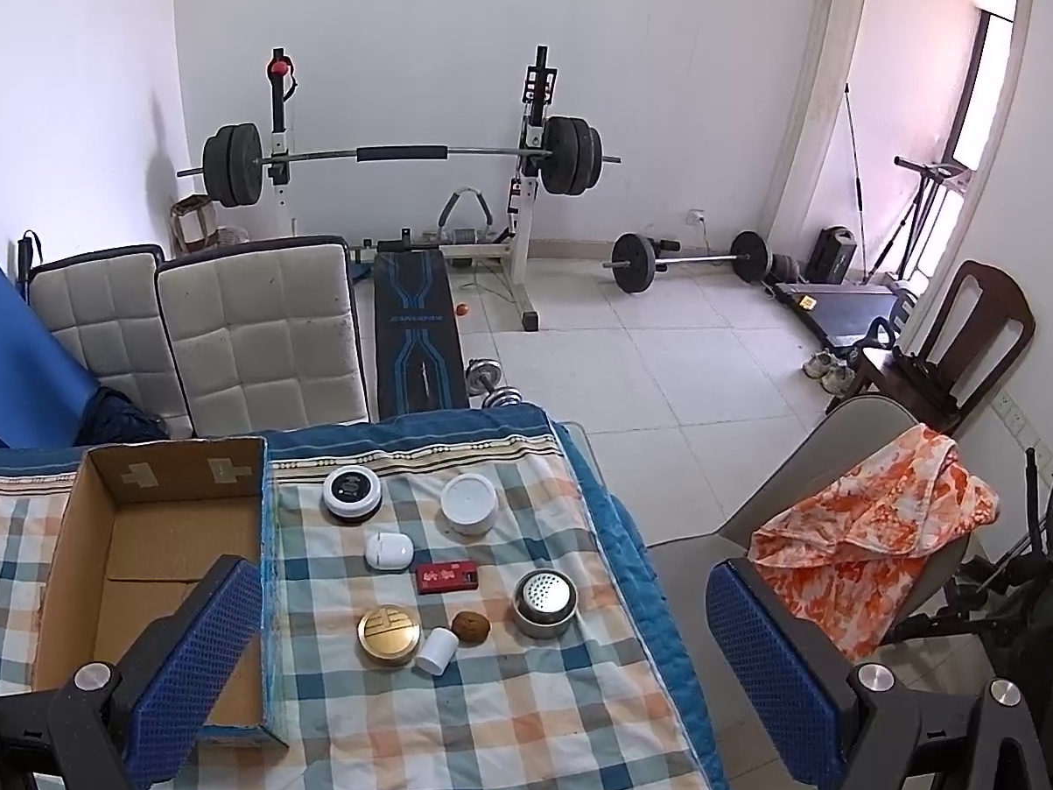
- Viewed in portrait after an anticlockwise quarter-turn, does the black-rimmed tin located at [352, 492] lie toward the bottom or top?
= bottom
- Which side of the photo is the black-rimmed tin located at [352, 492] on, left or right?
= left
